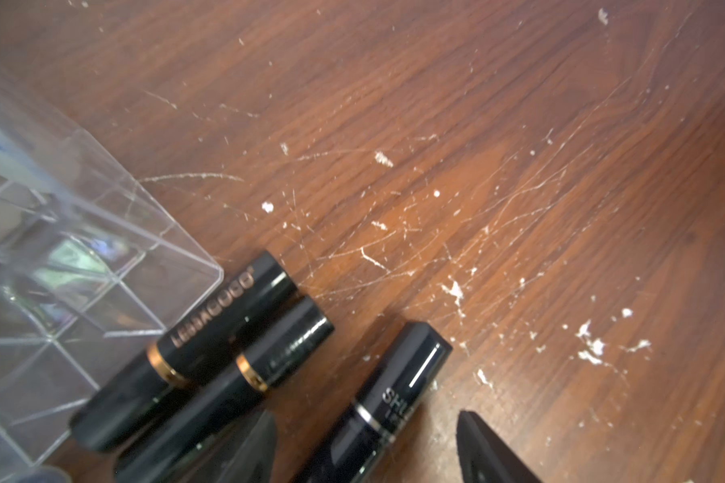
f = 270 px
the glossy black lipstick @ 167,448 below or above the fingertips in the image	Below.
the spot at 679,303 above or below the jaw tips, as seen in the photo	Above.
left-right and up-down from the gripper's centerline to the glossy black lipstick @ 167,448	Left by 6.4 centimetres, down by 0.2 centimetres.
